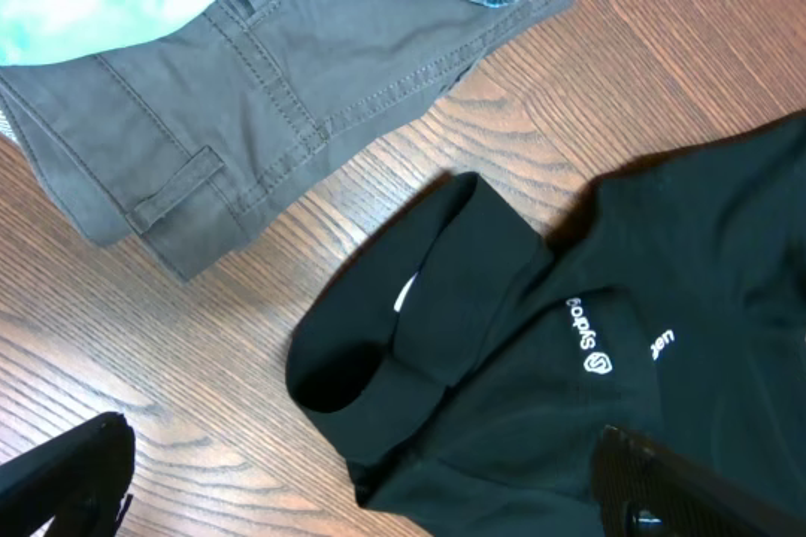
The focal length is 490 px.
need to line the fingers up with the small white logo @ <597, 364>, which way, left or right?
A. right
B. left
A.
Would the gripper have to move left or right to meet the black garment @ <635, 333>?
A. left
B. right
B.
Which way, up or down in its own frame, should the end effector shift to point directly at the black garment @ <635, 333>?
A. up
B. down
B.
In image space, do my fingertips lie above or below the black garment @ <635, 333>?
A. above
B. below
B.
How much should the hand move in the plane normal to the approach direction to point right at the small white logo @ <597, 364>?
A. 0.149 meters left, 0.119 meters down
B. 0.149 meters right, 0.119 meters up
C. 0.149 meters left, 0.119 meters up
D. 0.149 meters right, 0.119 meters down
D.
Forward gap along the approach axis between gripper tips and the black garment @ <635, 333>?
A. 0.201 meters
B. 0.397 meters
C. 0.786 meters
A.
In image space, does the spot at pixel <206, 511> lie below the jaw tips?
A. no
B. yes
B.
